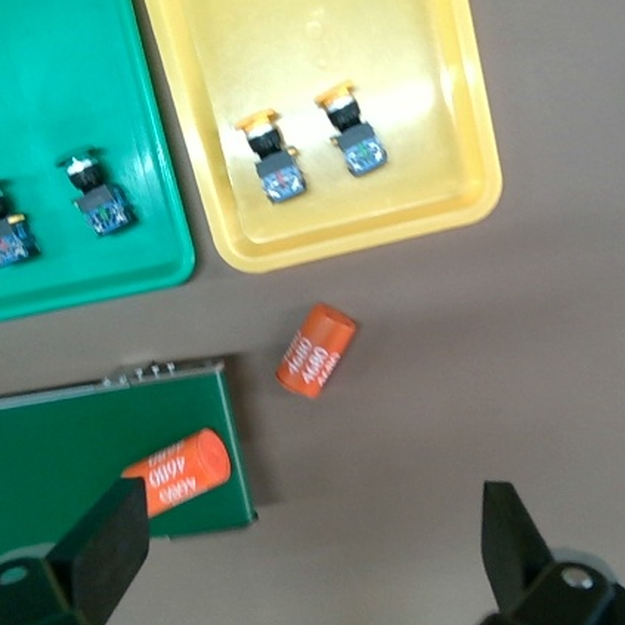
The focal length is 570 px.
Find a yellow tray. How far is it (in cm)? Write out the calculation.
Position in the image: (268, 18)
Endpoints: (176, 105), (473, 38)
Span in pixels = √((473 - 176)² + (105 - 38)²) = 304 px
Physical span ≈ 26.4 cm
Depth = focal length · physical span / span in pixels = 570 · 26.4 / 304 = 49.5 cm
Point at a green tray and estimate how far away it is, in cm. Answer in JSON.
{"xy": [15, 67], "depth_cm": 51.5}
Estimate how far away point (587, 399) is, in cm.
57.3
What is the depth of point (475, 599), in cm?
61.6
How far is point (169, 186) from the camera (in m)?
0.520
